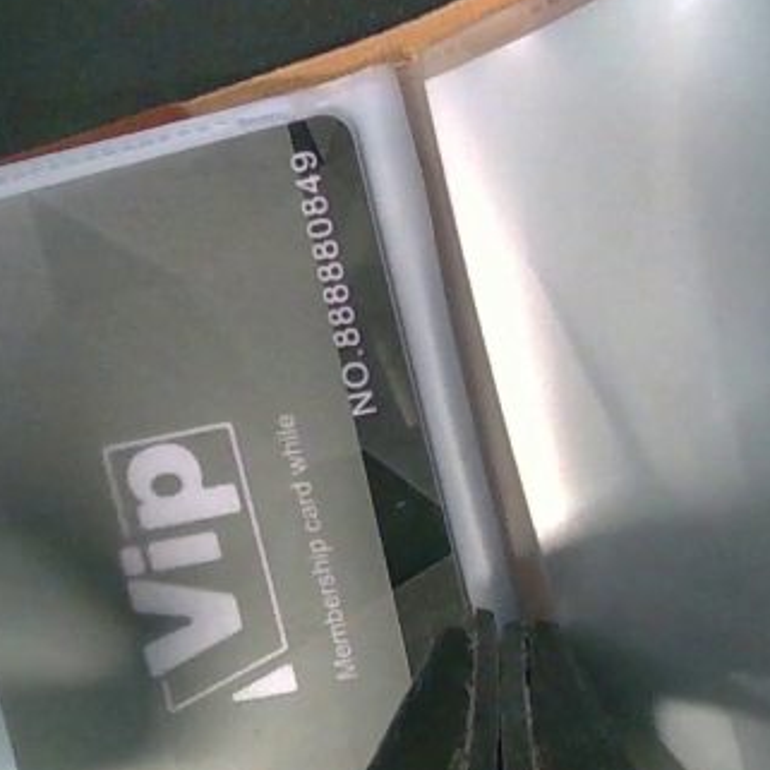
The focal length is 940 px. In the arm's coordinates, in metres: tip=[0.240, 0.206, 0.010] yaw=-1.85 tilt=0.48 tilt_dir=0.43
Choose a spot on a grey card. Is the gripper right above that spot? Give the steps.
Grey card: pixel (147, 490)
Going straight down, the gripper lands at: (512, 658)
Error right in the image: about -0.037 m
Error up in the image: about 0.017 m
Image right, in the arm's axes = (cos(yaw), sin(yaw)) = (cos(-1.85), sin(-1.85)) = (-0.276, -0.961)
Image up, in the arm's axes = (-sin(yaw), cos(yaw)) = (0.961, -0.276)
Move = error right * image right + error up * image up = -0.037 * (-0.276, -0.961) + 0.017 * (0.961, -0.276) = (0.027, 0.031) m
New position = tip + move = (0.240, 0.206) + (0.027, 0.031) = (0.267, 0.237) m
Length of the move = sqrt(0.027^2 + 0.031^2) = 0.041 m
Lined up (within 0.02 m)? 0.041 >= 0.02, so no
